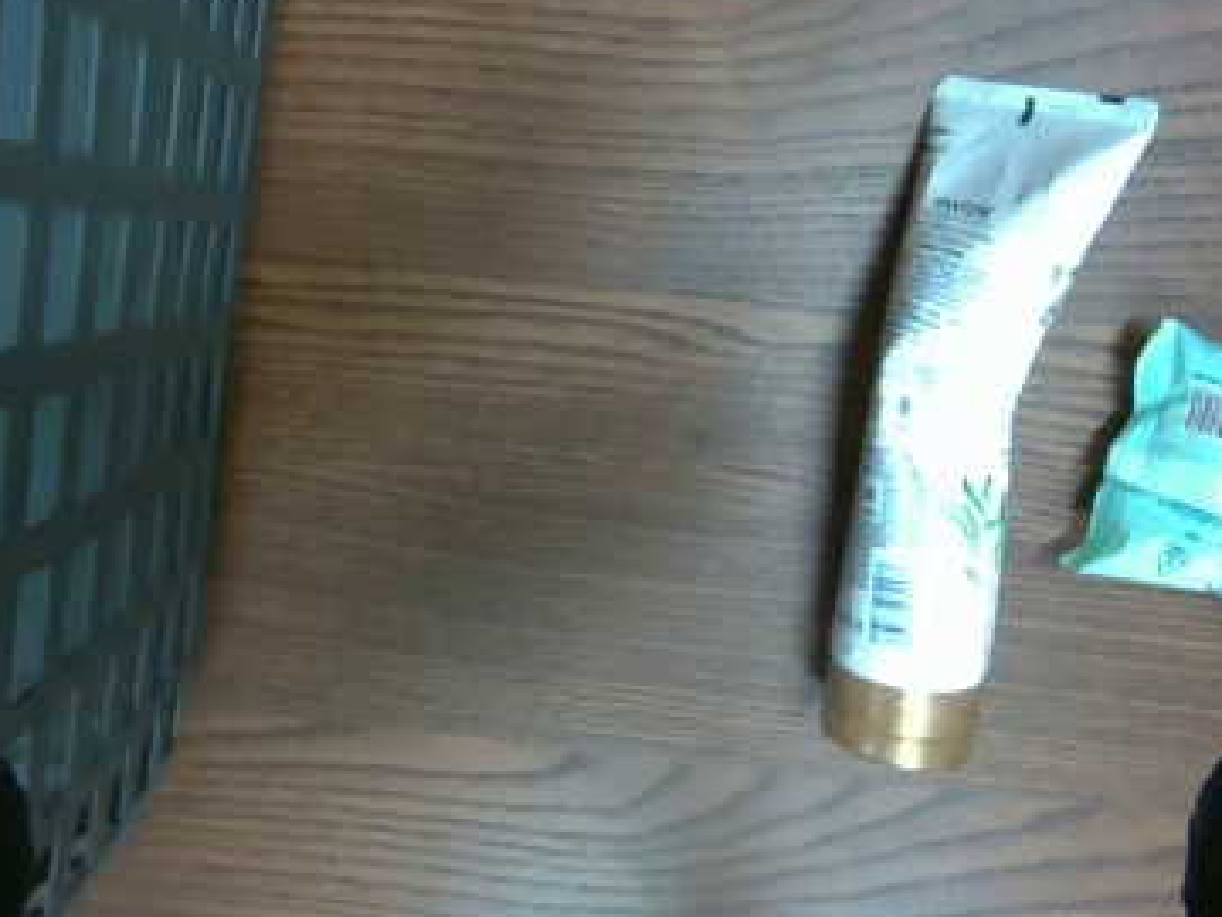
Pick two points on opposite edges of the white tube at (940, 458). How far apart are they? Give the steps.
Actual size ≈ 20.4 cm
Endpoints: (855, 748), (1050, 90)
Size in pixels = √((1050 - 855)² + (748 - 90)²) = 686 px
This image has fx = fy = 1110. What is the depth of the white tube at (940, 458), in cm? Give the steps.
Depth = focal length × actual size / size in pixels = 1110 × 20.4 / 686 = 33.0 cm
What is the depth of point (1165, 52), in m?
0.35
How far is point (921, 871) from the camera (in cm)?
39.0
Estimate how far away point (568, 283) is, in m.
0.37
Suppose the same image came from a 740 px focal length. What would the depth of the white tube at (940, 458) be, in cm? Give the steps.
Depth = focal length × actual size / size in pixels = 740 × 20.4 / 686 = 22.0 cm
